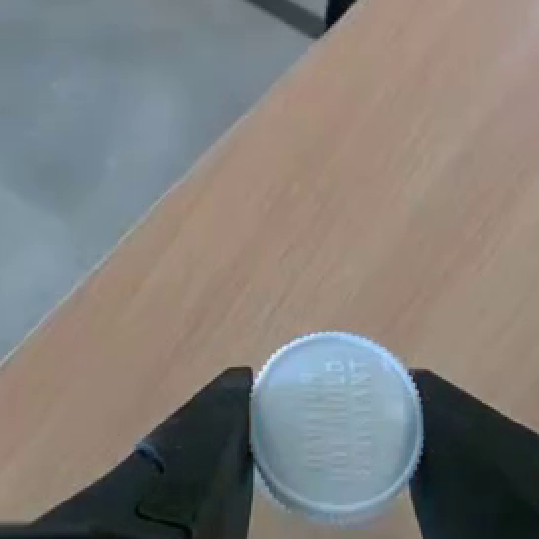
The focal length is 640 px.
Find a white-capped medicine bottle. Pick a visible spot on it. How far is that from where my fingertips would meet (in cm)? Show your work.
Where the fingertips would meet: at (340, 401), depth ≈ 11.0 cm
White-capped medicine bottle: at (336, 429), depth ≈ 9.3 cm
Ahead = object depth - fingertip depth = 9.3 - 11.0 = -1.7 cm
Right of the fingertips ≈ -0.2 cm
Down from the fingertips ≈ 0.1 cm
Distance = √(ahead² + right² + down²) = √((-1.7)² + (-0.2)² + 0.1²) = 1.7 cm
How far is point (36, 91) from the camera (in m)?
1.421
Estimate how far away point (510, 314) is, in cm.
17.3
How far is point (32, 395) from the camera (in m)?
0.162
